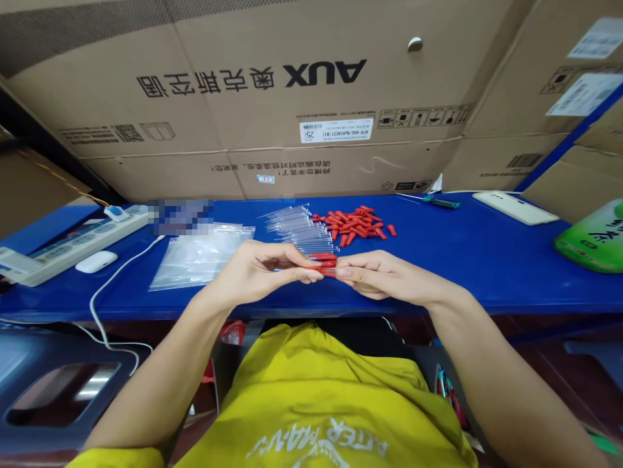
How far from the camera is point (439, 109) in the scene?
1.322ft

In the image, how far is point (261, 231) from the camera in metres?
0.459

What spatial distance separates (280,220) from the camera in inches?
19.01

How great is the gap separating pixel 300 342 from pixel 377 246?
299mm

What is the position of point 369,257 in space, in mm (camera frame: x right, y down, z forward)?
(69, 38, 252)

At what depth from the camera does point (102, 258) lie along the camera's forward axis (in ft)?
1.296

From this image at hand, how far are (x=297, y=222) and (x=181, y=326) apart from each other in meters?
0.326

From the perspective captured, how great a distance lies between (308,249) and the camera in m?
0.408

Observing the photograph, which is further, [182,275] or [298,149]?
[298,149]

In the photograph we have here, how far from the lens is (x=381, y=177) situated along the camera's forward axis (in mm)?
541

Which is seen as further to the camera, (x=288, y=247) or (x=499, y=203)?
(x=499, y=203)

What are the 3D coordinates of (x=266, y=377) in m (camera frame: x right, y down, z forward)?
(-0.075, 0.318, 0.341)

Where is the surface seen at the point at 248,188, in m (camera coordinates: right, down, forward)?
(-0.171, -0.162, 0.557)

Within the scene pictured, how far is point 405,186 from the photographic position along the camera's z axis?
1.884 ft

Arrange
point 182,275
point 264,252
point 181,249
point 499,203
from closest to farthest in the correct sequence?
1. point 264,252
2. point 182,275
3. point 181,249
4. point 499,203

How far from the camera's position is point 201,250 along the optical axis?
398 mm

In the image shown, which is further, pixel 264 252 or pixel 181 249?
pixel 181 249

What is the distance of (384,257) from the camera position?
248 mm

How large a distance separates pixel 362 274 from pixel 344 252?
172 mm

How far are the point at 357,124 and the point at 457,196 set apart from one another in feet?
1.224

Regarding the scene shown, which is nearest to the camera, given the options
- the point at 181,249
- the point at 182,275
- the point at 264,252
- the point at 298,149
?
the point at 264,252

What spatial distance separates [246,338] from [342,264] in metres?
0.511

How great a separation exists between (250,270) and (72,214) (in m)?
0.638
